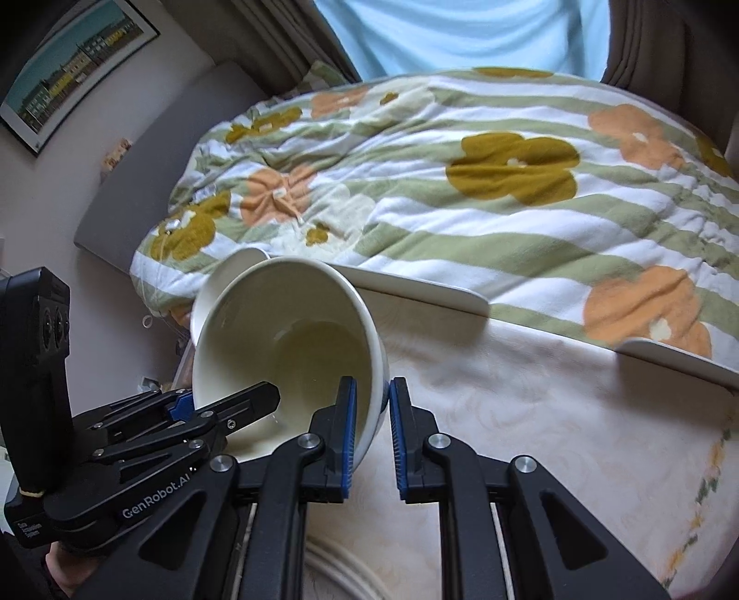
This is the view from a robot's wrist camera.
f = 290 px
### Estimate the camera's range to the spot at (277, 127). A rough figure will do.
~30 inches.

### Give me the depth of the spot at (421, 286). A rough figure will do.
~8 inches.

### Identify the one closer to the camera: the spot at (207, 355) or the spot at (530, 384).
The spot at (207, 355).

